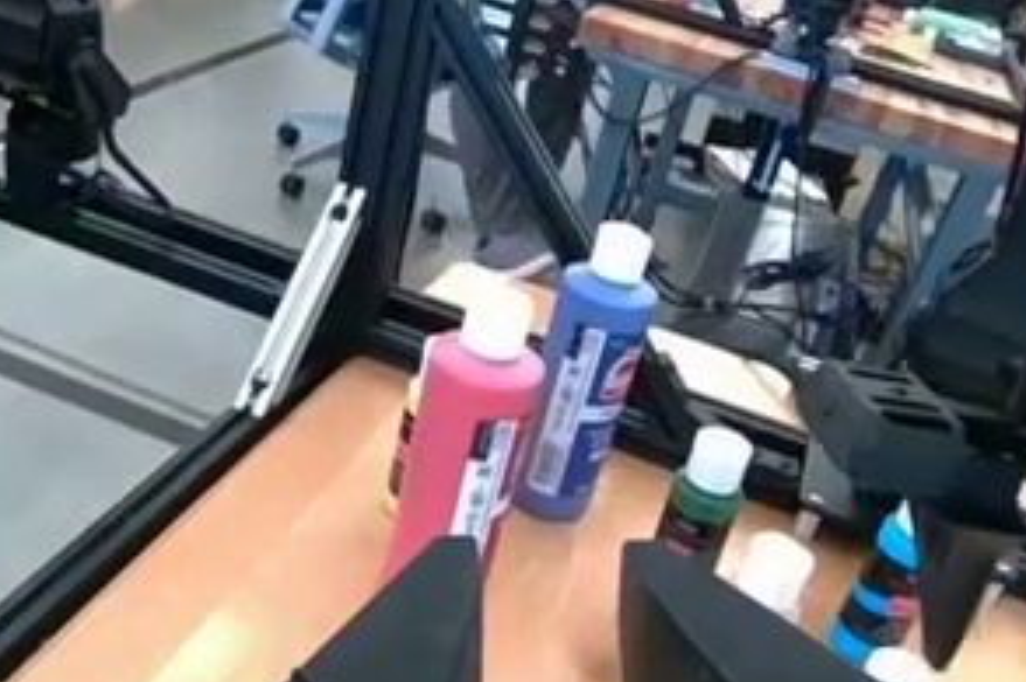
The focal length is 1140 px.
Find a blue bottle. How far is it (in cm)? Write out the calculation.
Location: (604, 313)
Opposite edges: (546, 515), (627, 225)
Span in the image = √((627 - 546)² + (515 - 225)²) = 301 px
Actual span ≈ 16.3 cm
Depth = focal length × actual span / span in the image = 1140 × 16.3 / 301 = 61.7 cm
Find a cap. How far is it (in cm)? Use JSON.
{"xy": [618, 246], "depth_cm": 56.5}
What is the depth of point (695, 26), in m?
1.898
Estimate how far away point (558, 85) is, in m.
2.026
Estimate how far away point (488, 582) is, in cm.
57.1
